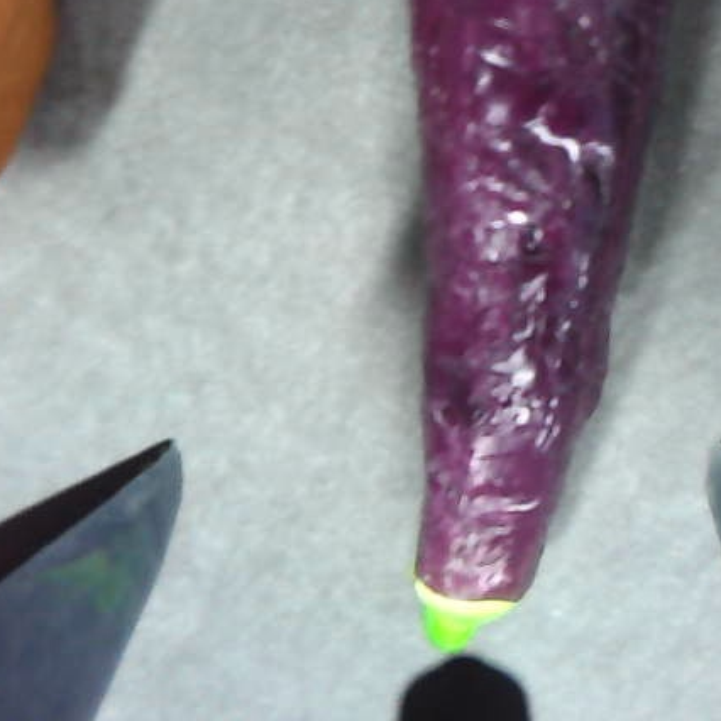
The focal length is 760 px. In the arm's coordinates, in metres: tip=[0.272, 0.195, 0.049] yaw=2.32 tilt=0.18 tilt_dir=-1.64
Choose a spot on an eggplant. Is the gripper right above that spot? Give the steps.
Eggplant: at (539, 5)
Where the gripper would land: (458, 441)
Gap right in the image ≈ 0.011 m
Gap up in the image ≈ 0.075 m
Image right, in the arm's axes = (cos(yaw), sin(yaw)) = (cos(2.32), sin(2.32)) = (-0.681, 0.732)
Image up, in the arm's axes = (-sin(yaw), cos(yaw)) = (-0.732, -0.681)
Move = gap right * image right + gap up * image up = 0.011 * (-0.681, 0.732) + 0.075 * (-0.732, -0.681) = (-0.062, -0.043) m
Target = tip + move = (0.272, 0.195) + (-0.062, -0.043) = (0.210, 0.152) m
Distance to move = sqrt((-0.062)^2 + (-0.043)^2) = 0.075 m
Lined up (within 0.02 m)? 0.075 >= 0.02, so no
